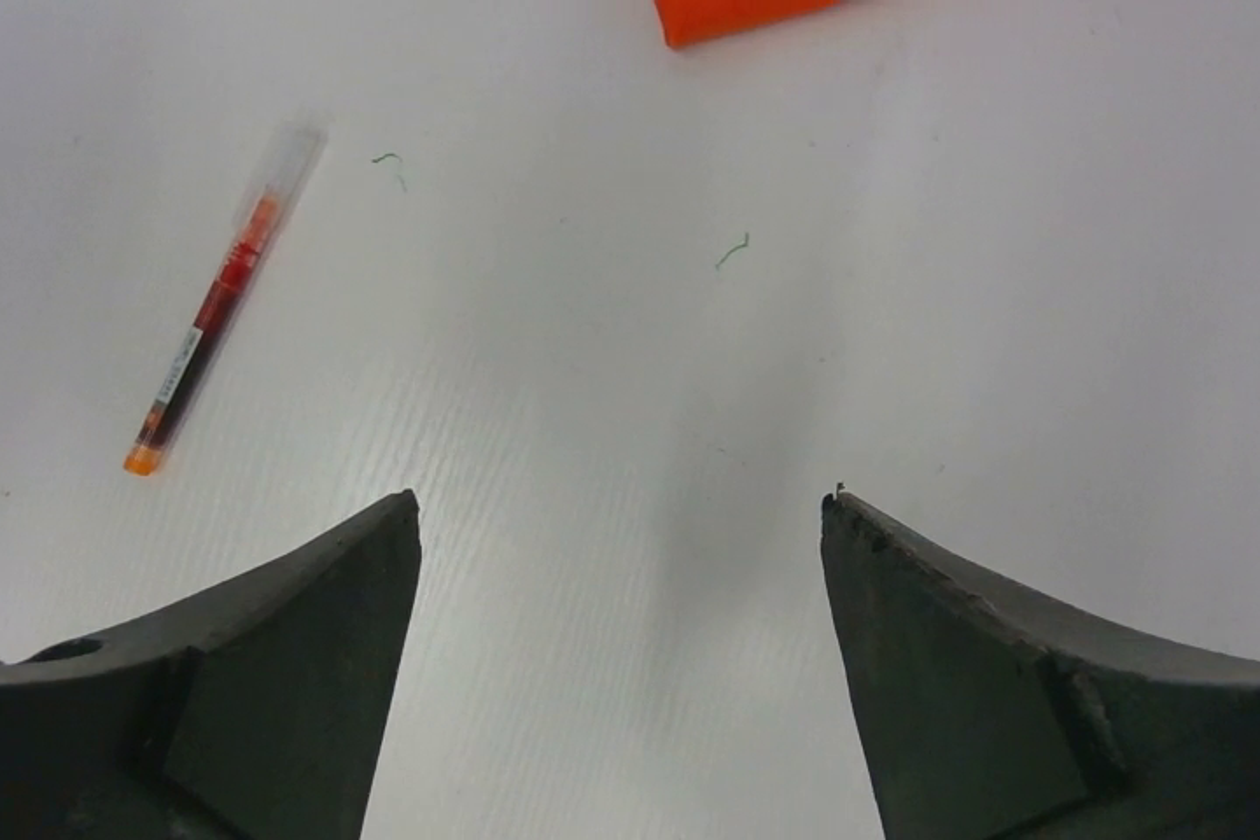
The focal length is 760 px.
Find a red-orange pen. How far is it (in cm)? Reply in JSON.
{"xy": [293, 156], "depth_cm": 28.5}
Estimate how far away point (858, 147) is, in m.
0.273
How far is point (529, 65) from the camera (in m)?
0.283
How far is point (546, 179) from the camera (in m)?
0.279
